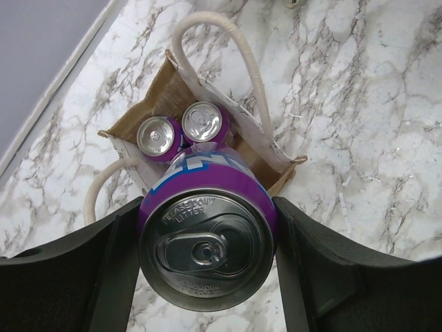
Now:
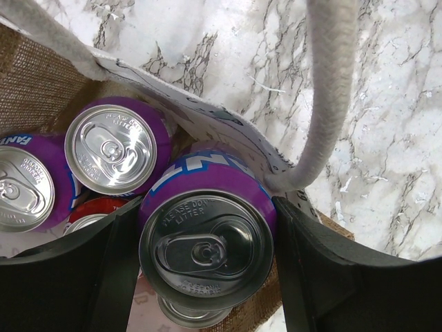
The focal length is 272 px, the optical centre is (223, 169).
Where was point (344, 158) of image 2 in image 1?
[345, 161]
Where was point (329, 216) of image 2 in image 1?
[334, 203]
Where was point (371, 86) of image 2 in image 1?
[363, 116]
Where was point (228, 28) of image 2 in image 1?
[271, 81]
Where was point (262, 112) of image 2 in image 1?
[288, 128]
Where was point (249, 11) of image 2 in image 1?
[283, 73]
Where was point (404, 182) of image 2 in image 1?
[394, 183]
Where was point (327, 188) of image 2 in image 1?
[332, 182]
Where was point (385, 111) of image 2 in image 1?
[375, 132]
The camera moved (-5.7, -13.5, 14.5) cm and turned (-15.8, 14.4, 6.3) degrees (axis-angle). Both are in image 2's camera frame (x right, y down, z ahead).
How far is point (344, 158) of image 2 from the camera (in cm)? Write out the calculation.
In image 1: (345, 161)
Lens distortion: small
With the camera's turn undone = (345, 161) rotated by (15.8, -14.4, -6.3) degrees = (268, 77)
Disparity in y = 77 - 158 = -81 px
Pixels from centre = 77 - 169 = -92 px
Depth = (focal length × move down - pixels from centre × move ahead) / disparity = (272 × (-13.5) - (-92) × 14.5) / (-81) = (-3672 - (-1334)) / (-81) = -2338 / (-81) = 28.9 cm
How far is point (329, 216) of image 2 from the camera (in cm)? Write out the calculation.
In image 1: (334, 203)
Lens distortion: small
With the camera's turn undone = (334, 203) rotated by (15.8, -14.4, -6.3) degrees = (259, 119)
Disparity in y = 119 - 216 = -97 px
Pixels from centre = 119 - 169 = -50 px
Depth = (focal length × move down - pixels from centre × move ahead) / disparity = (272 × (-13.5) - (-50) × 14.5) / (-97) = (-3672 - (-725)) / (-97) = -2947 / (-97) = 30.4 cm
